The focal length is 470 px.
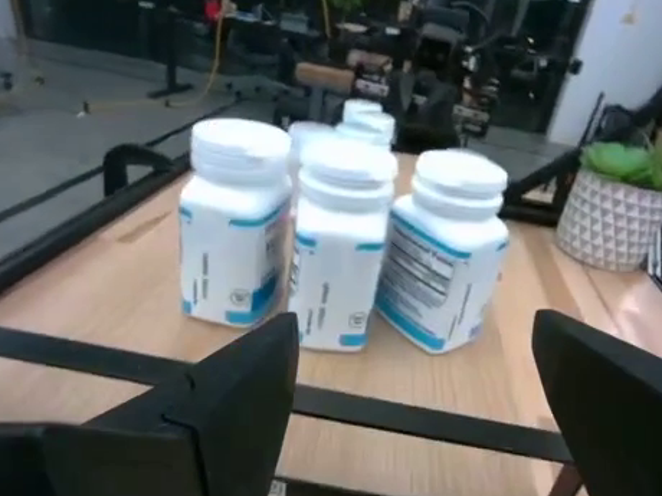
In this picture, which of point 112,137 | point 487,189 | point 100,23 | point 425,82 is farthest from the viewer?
point 100,23

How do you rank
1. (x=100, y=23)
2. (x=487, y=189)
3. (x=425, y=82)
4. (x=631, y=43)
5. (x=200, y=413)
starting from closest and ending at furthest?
(x=200, y=413), (x=487, y=189), (x=425, y=82), (x=631, y=43), (x=100, y=23)

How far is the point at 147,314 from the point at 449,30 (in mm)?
526

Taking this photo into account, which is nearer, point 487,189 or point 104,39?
point 487,189

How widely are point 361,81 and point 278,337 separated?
0.566m

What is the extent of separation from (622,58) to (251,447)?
4682 millimetres

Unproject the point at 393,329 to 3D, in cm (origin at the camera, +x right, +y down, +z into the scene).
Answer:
(3.1, 4.0, 22.4)

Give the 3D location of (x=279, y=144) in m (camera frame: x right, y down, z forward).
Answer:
(-0.020, -0.042, 0.193)

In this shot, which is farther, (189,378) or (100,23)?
(100,23)

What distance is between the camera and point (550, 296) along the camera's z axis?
56.1 cm

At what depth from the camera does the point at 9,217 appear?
221.6 centimetres

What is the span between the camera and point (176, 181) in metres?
0.731

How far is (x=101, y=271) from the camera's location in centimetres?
49.9

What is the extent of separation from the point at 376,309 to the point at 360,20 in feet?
7.592

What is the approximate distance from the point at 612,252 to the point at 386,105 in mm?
385

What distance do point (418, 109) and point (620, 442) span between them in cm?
53.1

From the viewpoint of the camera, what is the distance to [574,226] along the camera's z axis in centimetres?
65.9

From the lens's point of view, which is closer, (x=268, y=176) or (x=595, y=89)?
(x=268, y=176)

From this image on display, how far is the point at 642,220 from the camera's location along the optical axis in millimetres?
608

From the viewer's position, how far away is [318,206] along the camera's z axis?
183 mm

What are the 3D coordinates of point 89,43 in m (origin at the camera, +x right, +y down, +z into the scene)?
(-2.035, -1.733, 4.137)

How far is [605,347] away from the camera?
7.9 centimetres

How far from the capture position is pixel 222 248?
0.193m
